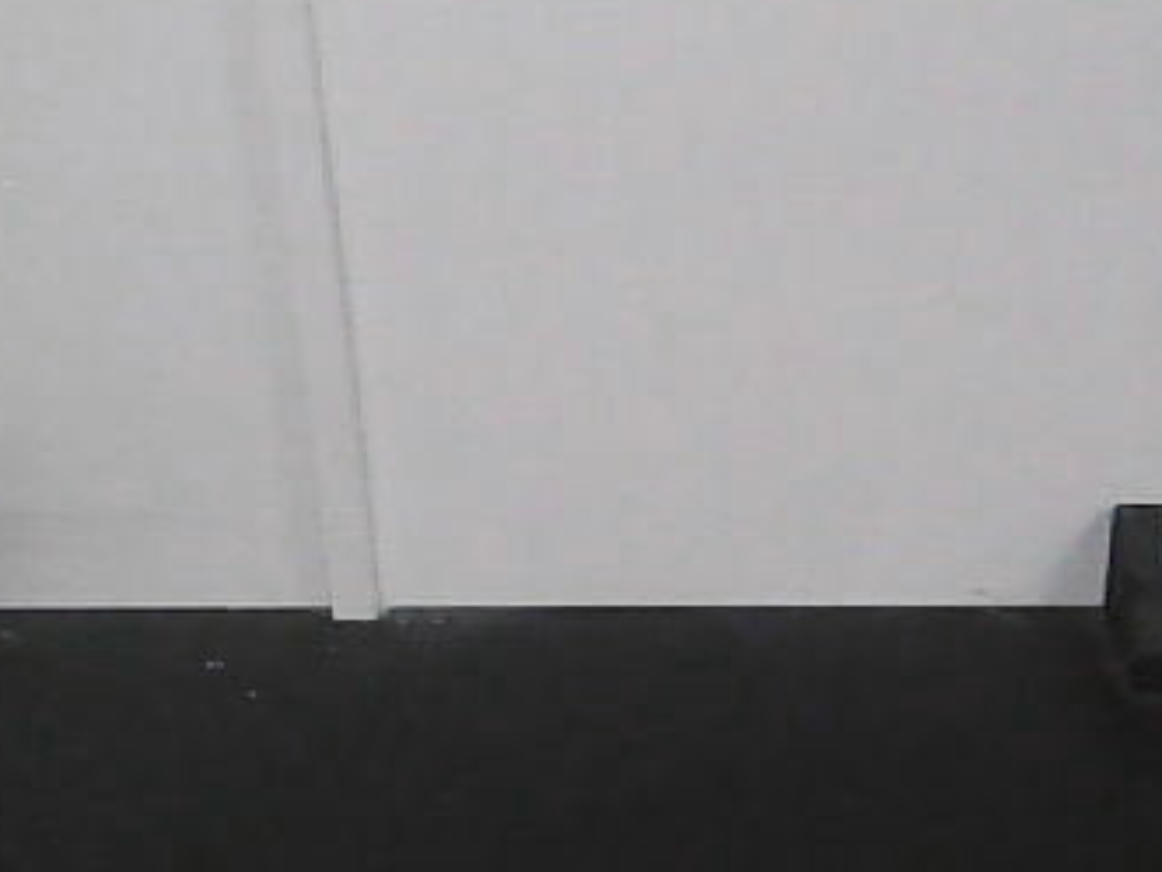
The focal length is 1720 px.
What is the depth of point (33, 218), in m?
0.918
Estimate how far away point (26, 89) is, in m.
0.888
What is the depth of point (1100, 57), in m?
0.873
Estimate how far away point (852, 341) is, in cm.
94.3
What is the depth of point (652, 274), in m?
0.926
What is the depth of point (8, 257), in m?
0.927
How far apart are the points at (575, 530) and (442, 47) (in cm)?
28.1
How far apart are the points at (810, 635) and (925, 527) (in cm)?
9.1
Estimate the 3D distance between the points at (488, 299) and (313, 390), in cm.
11.1
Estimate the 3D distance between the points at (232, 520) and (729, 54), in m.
0.391
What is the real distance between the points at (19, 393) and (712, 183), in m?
0.408
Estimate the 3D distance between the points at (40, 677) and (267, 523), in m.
0.146
